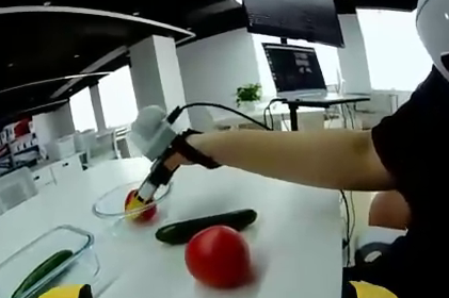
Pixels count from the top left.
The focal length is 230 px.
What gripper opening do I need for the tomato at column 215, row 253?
70 mm
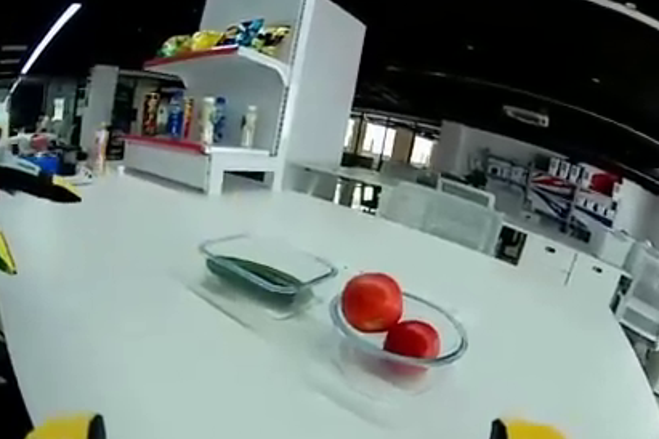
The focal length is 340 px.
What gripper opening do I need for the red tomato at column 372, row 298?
70 mm
